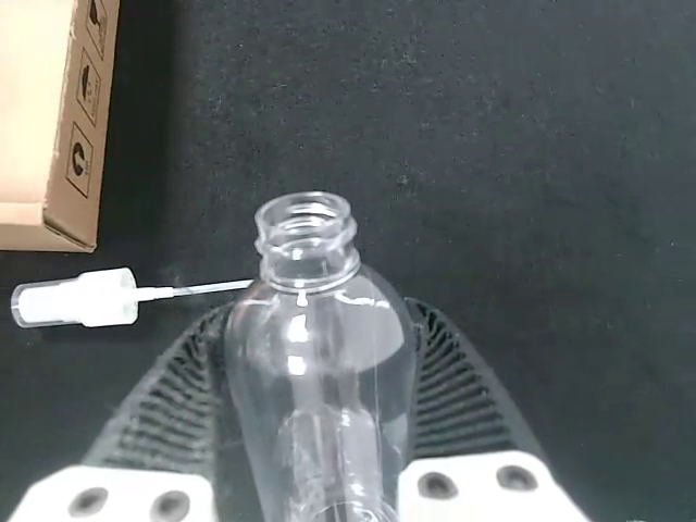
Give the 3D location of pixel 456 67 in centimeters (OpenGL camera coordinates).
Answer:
(5.8, 9.5, -25.1)

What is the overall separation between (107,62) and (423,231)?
0.531 ft

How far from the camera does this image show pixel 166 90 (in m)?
0.233

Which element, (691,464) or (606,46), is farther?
(606,46)

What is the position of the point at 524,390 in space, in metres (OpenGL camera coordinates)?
(0.080, -0.060, -0.219)

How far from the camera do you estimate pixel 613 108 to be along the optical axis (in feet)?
0.835

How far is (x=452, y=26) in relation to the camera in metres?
0.256

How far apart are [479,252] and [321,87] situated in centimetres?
11.0

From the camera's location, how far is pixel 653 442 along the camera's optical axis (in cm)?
21.9

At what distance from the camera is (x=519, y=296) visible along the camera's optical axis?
228 millimetres

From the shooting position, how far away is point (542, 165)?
0.799 ft

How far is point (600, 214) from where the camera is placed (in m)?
0.241

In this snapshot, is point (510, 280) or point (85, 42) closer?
point (85, 42)

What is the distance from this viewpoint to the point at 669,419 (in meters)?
0.222

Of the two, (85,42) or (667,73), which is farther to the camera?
(667,73)

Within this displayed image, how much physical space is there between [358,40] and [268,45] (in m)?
0.045

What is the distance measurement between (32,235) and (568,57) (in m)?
0.263
